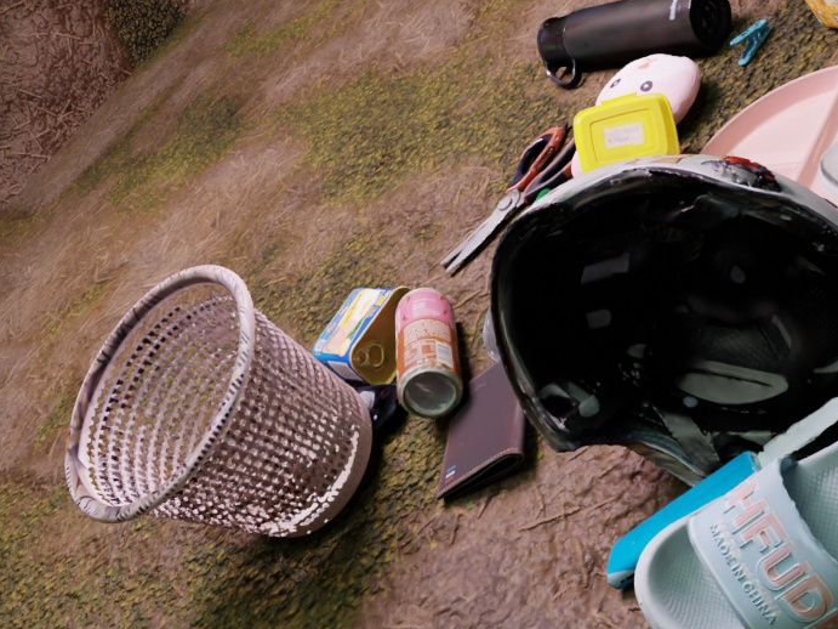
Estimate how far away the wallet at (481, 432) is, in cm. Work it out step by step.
Edges: (495, 364), (473, 490)
True span across the line of sight ≈ 10.9 cm
Span in pixels = √((495 − 473)² + (490 − 364)²) = 128 px
Focal length ≈ 1110 px
Depth = focal length × true span / span in pixels = 1110 × 10.9 / 128 = 94.5 cm
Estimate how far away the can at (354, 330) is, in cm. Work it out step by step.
Edges: (360, 287), (360, 383)
True span across the line of sight ≈ 9.6 cm
Span in pixels = 383 − 287 = 96 px
Depth = focal length × true span / span in pixels = 1110 × 9.6 / 96 = 111.0 cm
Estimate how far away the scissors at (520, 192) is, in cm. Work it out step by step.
Edges: (565, 126), (453, 275)
True span across the line of sight ≈ 20.0 cm
Span in pixels = √((565 − 453)² + (275 − 126)²) = 186 px
Depth = focal length × true span / span in pixels = 1110 × 20.0 / 186 = 119.4 cm
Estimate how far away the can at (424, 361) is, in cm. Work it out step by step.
Edges: (427, 287), (430, 418)
True span across the line of sight ≈ 12.1 cm
Span in pixels = √((430 − 427)² + (418 − 287)²) = 131 px
Depth = focal length × true span / span in pixels = 1110 × 12.1 / 131 = 102.5 cm
